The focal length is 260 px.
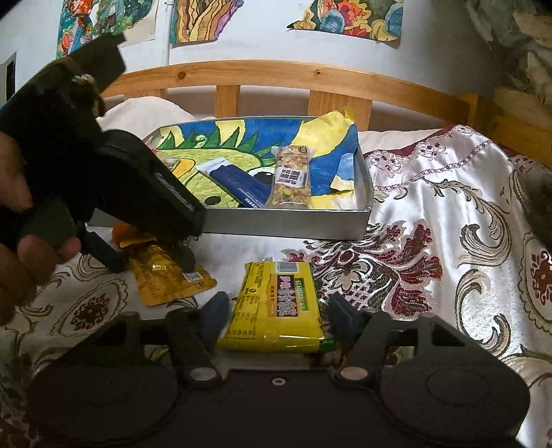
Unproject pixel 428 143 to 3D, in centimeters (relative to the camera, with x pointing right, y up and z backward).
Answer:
(20.5, 13.1, -29.5)

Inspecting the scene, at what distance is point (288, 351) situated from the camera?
115 mm

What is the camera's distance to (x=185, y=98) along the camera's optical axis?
18.68 inches

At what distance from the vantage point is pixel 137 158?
11.0cm

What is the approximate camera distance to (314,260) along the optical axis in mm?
222

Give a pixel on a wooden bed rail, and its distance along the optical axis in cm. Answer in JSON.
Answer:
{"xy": [276, 76], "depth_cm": 41.2}

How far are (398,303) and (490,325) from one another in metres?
0.082

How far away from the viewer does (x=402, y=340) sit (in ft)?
0.261

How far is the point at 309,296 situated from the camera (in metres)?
0.139

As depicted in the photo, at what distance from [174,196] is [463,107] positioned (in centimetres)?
52.9

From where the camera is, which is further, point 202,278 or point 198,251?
point 198,251

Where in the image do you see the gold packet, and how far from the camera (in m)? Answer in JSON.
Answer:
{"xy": [166, 279], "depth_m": 0.190}

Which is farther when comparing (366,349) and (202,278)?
(202,278)

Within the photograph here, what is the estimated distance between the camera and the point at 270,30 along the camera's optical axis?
1.359 feet

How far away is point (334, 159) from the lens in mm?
329

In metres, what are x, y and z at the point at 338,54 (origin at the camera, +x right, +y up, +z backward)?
(0.122, 0.378, -0.420)

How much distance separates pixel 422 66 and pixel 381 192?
37.3 centimetres

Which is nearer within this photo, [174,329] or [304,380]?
[304,380]

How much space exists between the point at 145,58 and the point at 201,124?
333 mm

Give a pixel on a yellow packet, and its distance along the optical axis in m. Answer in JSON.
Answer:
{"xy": [276, 303], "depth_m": 0.133}
